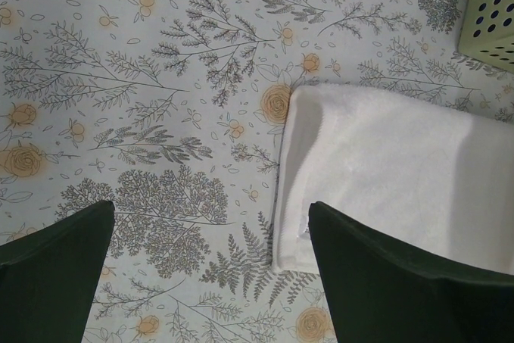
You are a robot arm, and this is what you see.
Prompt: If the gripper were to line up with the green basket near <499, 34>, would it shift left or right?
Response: right

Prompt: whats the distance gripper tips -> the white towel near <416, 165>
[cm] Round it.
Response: 30 centimeters

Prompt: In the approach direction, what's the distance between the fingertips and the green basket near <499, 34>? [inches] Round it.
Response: 9 inches

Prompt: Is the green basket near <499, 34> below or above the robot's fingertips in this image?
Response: above

